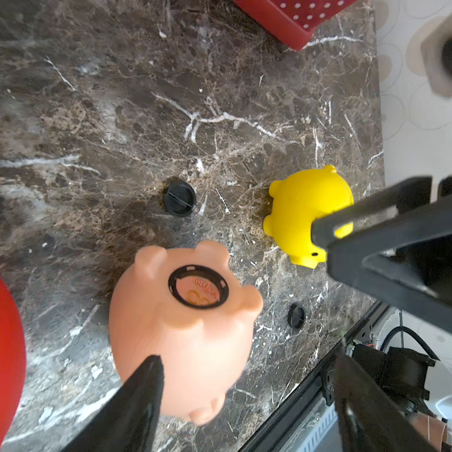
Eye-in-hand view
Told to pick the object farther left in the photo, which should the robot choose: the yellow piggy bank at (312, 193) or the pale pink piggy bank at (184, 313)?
the pale pink piggy bank

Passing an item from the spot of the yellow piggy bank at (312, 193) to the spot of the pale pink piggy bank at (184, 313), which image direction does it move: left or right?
left

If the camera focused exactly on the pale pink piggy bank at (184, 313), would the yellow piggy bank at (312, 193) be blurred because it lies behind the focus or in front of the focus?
behind the focus

